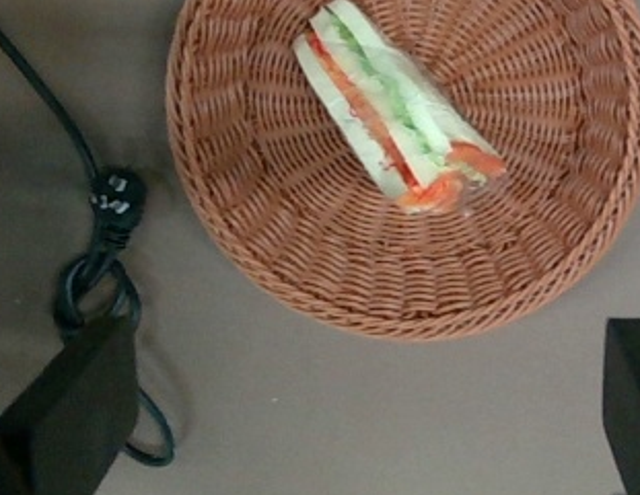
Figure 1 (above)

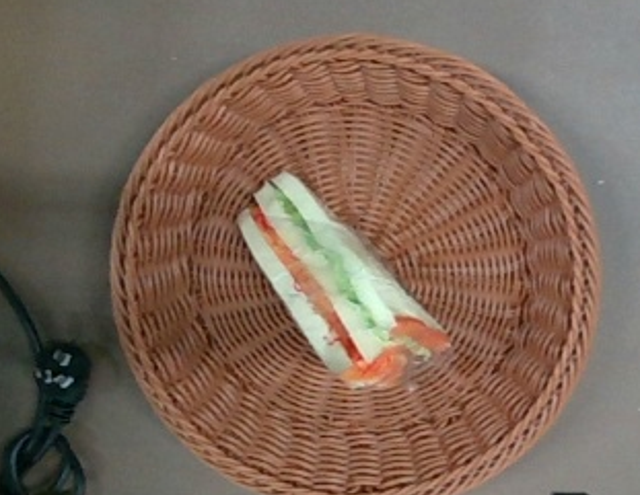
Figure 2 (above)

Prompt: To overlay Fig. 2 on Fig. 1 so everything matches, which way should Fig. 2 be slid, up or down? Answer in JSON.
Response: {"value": "up"}

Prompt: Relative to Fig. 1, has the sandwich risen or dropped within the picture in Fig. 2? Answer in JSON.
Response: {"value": "dropped"}

